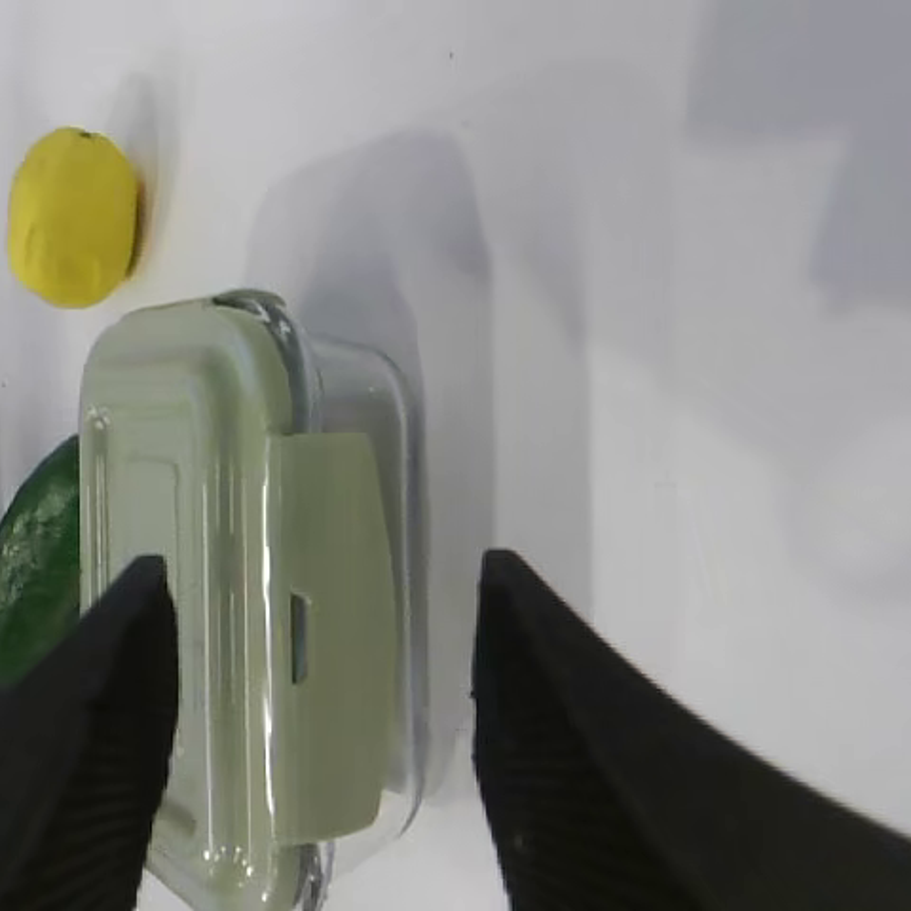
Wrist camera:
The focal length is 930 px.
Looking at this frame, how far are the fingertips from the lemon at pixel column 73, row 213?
about 24.6 centimetres
